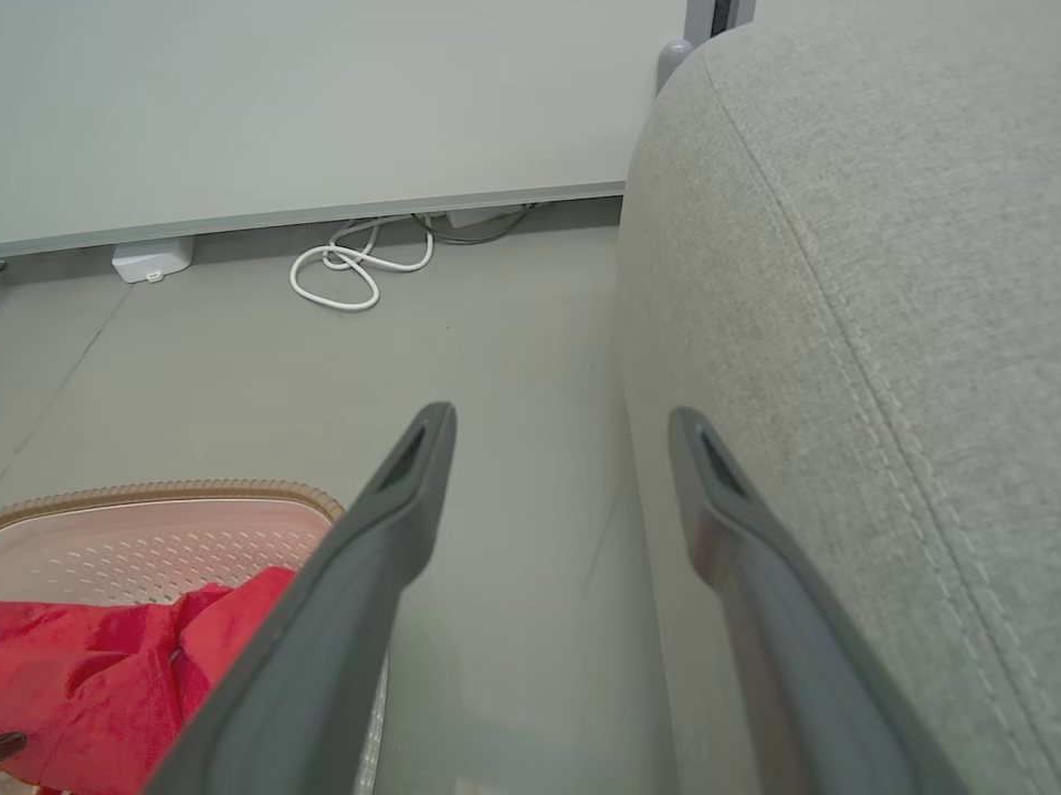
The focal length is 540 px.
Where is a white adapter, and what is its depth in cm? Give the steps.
Position in the image: (153, 256)
Endpoints: (113, 265), (191, 257)
Span in the image = √((191 − 113)² + (265 − 257)²) = 78 px
Real span ≈ 10.0 cm
Depth = focal length × real span ÷ span in the image = 540 × 10.0 ÷ 78 = 69.2 cm
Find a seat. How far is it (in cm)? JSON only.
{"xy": [968, 332], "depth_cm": 14.4}
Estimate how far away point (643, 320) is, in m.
0.317
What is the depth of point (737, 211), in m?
0.226
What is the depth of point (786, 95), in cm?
24.7
